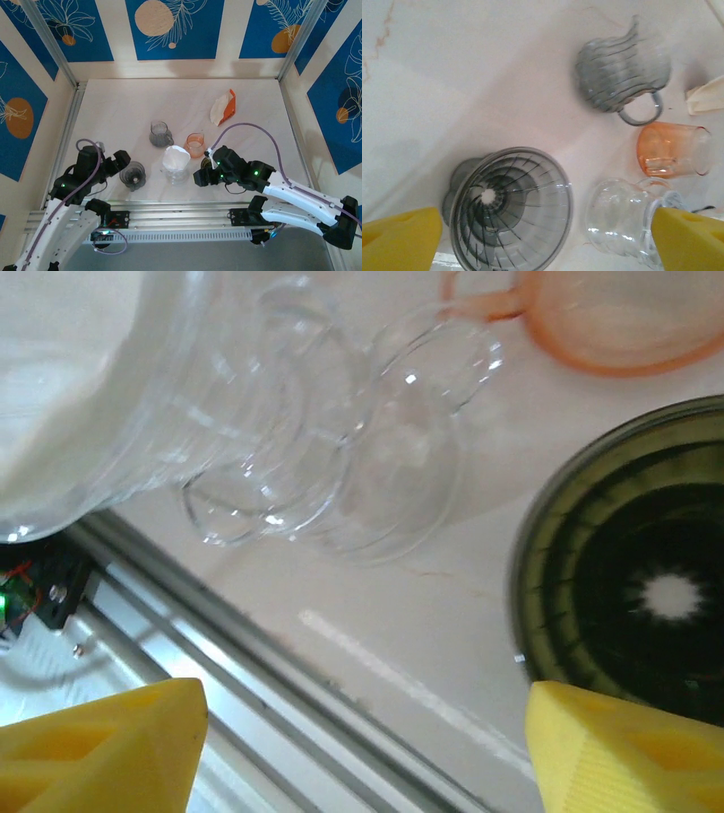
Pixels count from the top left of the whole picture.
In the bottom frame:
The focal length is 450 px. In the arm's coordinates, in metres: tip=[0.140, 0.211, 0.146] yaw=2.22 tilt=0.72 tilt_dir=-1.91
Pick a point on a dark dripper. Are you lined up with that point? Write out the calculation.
Dark dripper: at (634, 598)
Where the gripper would land if lowered vertically: (484, 641)
Offset right in the picture ≈ 0.062 m
Offset up in the picture ≈ 0.021 m
Picture right, in the arm's axes = (cos(yaw), sin(yaw)) = (cos(2.22), sin(2.22)) = (-0.605, 0.797)
Picture up, in the arm's axes = (-sin(yaw), cos(yaw)) = (-0.797, -0.605)
Move = offset right × picture right + offset up × picture up = 0.062 × (-0.605, 0.797) + 0.021 × (-0.797, -0.605) = (-0.054, 0.037) m
New position = tip + move = (0.140, 0.211) + (-0.054, 0.037) = (0.086, 0.248) m
Length of the move = √((-0.054)² + 0.037²) = 0.065 m
Lined up (within 0.02 m)? 0.065 ≥ 0.02, so no
